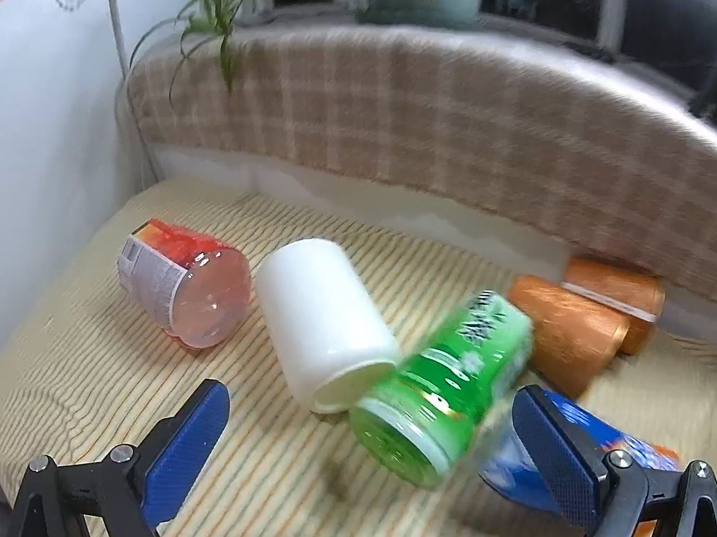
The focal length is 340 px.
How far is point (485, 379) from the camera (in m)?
0.18
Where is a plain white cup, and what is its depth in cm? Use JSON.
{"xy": [332, 342], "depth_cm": 18.3}
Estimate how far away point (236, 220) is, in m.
0.36
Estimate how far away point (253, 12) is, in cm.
42.3
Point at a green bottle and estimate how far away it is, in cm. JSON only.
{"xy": [416, 419], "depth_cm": 15.4}
